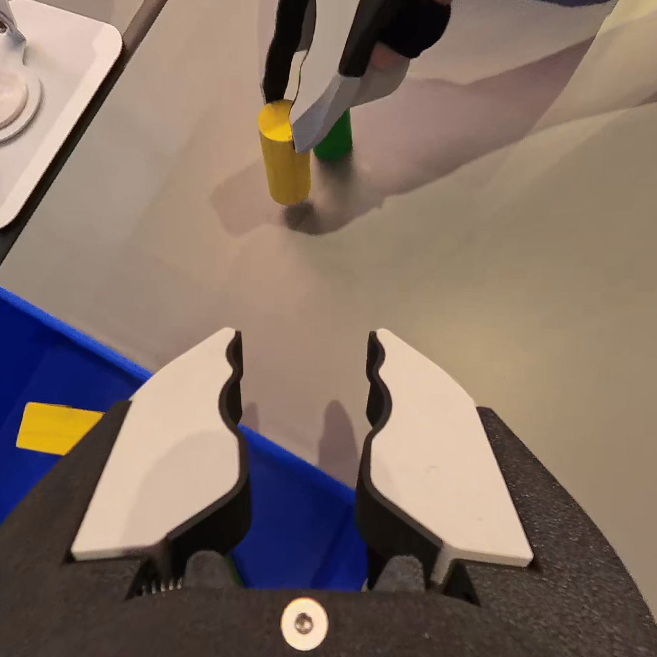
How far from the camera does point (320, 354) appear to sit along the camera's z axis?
26.8 cm

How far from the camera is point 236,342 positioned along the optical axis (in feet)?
0.383

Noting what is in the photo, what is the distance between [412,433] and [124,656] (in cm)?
6.3

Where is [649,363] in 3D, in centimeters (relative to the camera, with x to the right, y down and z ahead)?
(19.4, 2.3, 24.4)

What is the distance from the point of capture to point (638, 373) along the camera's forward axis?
24.3cm

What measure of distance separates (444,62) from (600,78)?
0.360ft

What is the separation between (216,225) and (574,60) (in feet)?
0.952

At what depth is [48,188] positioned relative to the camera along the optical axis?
33.7cm

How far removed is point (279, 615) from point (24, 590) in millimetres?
38

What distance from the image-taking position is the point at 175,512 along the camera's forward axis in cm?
6.3

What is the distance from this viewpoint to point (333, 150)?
298mm

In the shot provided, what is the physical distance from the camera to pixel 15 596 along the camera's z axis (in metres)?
0.050

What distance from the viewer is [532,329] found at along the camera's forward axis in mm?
257

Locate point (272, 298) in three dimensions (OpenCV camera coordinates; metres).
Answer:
(-0.043, -0.021, 0.283)

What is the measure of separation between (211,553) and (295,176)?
23.8cm

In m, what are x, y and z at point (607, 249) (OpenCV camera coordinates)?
(0.181, -0.050, 0.266)

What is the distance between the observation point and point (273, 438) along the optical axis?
0.840 ft
